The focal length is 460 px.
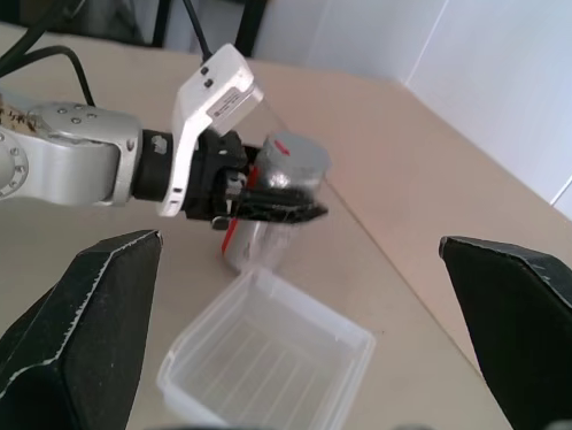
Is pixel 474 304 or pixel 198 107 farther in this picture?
pixel 198 107

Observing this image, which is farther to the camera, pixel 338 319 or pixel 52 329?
pixel 338 319

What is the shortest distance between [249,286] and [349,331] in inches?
3.06

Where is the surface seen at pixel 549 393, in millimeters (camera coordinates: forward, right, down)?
(72, 41, 28)

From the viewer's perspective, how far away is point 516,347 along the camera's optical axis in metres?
0.08

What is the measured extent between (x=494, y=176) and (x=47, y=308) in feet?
2.63

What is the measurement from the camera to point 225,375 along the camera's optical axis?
30.5 centimetres

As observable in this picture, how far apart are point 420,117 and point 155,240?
85.8 centimetres

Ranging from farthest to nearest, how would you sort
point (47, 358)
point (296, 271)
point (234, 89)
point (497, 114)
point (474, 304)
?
point (497, 114) > point (296, 271) > point (234, 89) > point (474, 304) > point (47, 358)

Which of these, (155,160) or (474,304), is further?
(155,160)

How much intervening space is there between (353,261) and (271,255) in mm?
108

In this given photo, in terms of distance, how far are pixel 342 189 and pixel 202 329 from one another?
0.31m

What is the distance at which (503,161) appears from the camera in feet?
2.68

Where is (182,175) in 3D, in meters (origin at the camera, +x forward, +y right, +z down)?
(0.280, -0.065, -0.025)

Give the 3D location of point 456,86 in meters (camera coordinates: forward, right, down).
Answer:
(0.901, 0.338, -0.255)

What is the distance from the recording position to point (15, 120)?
24.0 cm

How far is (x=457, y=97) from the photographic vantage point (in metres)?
0.90

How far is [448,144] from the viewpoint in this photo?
0.82 metres

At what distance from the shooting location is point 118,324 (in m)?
0.07

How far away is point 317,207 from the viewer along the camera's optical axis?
1.155ft

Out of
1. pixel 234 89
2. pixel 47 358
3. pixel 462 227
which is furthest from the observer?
pixel 462 227

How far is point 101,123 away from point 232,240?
142 millimetres

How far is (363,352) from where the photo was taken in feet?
1.03
